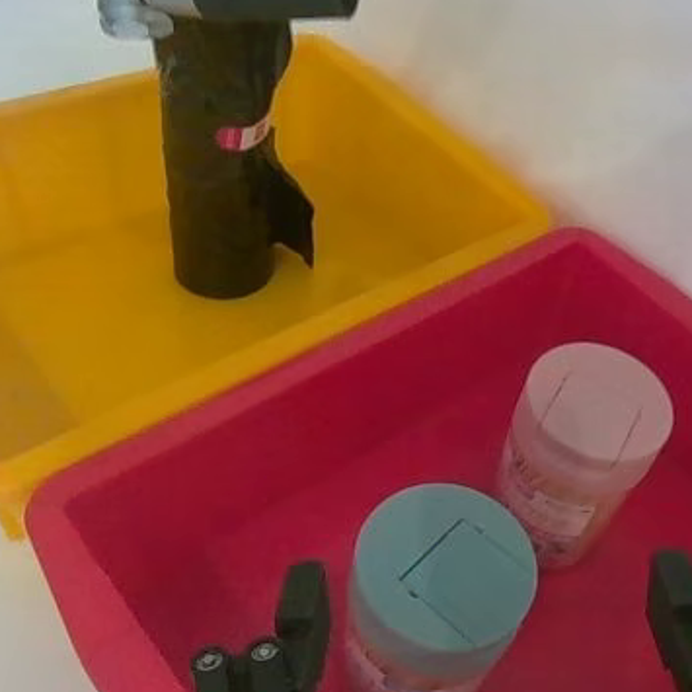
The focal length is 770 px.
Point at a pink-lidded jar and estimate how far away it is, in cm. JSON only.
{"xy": [597, 412], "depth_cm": 24.3}
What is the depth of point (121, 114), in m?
0.319
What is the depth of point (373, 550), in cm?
19.9
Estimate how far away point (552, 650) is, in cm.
27.8
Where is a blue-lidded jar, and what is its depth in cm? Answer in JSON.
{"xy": [441, 568], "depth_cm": 19.9}
